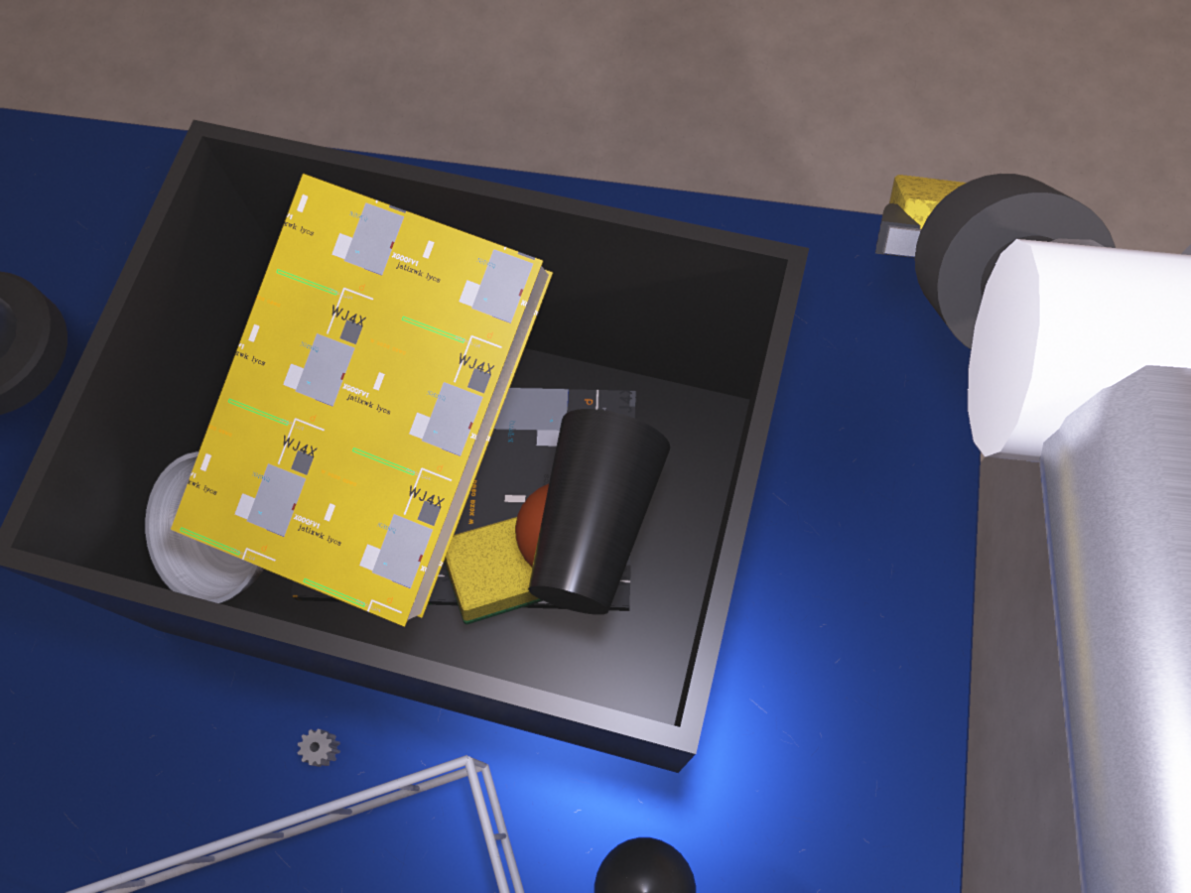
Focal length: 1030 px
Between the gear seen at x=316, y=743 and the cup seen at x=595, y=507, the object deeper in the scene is the gear.
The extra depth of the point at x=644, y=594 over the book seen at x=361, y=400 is 0.179 m.
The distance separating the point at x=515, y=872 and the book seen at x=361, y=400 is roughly 0.345 m.
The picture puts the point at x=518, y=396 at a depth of 0.810 m.
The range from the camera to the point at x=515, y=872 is 0.702 m.
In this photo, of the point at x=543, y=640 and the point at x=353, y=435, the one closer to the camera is the point at x=353, y=435.
